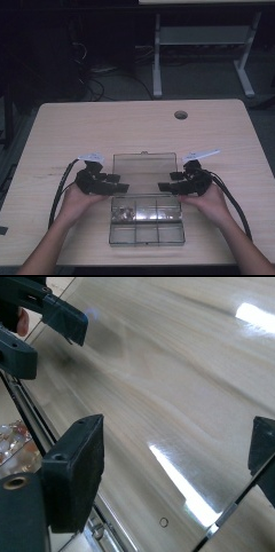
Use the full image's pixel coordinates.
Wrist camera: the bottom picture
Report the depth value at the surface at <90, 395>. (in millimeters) Somewhere near 203 mm.
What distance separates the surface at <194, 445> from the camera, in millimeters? Depth: 143 mm.
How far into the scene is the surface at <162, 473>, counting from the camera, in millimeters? It's roughly 142 mm from the lens.
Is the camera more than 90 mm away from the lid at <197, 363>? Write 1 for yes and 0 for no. 1
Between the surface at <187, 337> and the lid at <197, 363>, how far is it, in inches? approx 1.2 in
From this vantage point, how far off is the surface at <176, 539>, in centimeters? Its depth is about 12.1 cm.
